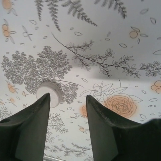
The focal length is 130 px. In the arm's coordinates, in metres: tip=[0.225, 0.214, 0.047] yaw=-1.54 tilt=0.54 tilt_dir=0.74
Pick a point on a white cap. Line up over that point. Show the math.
White cap: pixel (54, 99)
Going straight down, the gripper lands at: (78, 82)
Error right in the image ~ -0.031 m
Error up in the image ~ -0.028 m
Image right, in the arm's axes = (cos(yaw), sin(yaw)) = (cos(-1.54), sin(-1.54)) = (0.031, -1.000)
Image up, in the arm's axes = (-sin(yaw), cos(yaw)) = (1.000, 0.031)
Move = error right * image right + error up * image up = -0.031 * (0.031, -1.000) + (-0.028) * (1.000, 0.031) = (-0.029, 0.030) m
New position = tip + move = (0.225, 0.214) + (-0.029, 0.030) = (0.196, 0.244) m
Length of the move = sqrt((-0.029)**2 + 0.030**2) = 0.042 m
Lined up to begin with (within 0.02 m)? 0.042 >= 0.02, so no
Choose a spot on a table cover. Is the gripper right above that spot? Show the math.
Table cover: pixel (112, 40)
Going straight down, the gripper lands at: (78, 82)
Error right in the image ~ 0.037 m
Error up in the image ~ 0.059 m
Image right, in the arm's axes = (cos(yaw), sin(yaw)) = (cos(-1.54), sin(-1.54)) = (0.031, -1.000)
Image up, in the arm's axes = (-sin(yaw), cos(yaw)) = (1.000, 0.031)
Move = error right * image right + error up * image up = 0.037 * (0.031, -1.000) + 0.059 * (1.000, 0.031) = (0.060, -0.035) m
New position = tip + move = (0.225, 0.214) + (0.060, -0.035) = (0.285, 0.179) m
Length of the move = sqrt(0.060**2 + (-0.035)**2) = 0.069 m
Lined up (within 0.02 m)? 0.069 >= 0.02, so no
